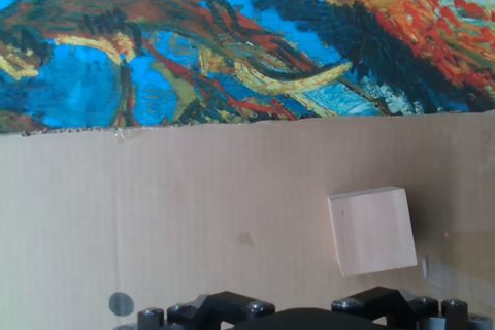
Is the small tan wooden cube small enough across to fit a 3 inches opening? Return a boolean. True
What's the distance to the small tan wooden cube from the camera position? Approximately 14.2 inches.
